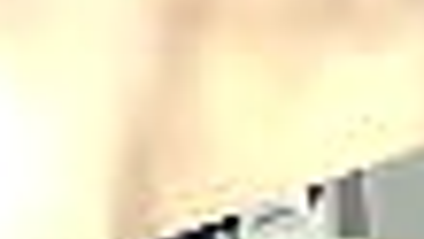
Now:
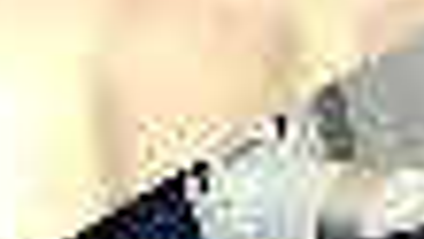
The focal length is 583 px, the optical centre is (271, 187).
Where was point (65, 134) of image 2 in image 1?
[108, 162]
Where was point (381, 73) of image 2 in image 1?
[405, 170]
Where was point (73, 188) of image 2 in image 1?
[104, 217]
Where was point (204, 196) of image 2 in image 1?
out of view
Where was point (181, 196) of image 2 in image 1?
out of view
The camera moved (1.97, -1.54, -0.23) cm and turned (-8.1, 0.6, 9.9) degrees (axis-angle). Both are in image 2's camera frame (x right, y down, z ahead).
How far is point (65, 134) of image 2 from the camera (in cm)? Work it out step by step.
Match in image 1: (108, 162)
Lens distortion: too large to triangulate
Depth by eye ~ 38.2 cm
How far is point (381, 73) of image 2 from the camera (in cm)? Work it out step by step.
Match in image 1: (405, 170)
Lens distortion: small
Without the rotation = (405, 170) rotated by (8.1, -0.6, -9.9) degrees = (389, 64)
Parallax in y = 64 - 73 = -9 px, too small to triangulate
Depth by eye ~ 142.8 cm
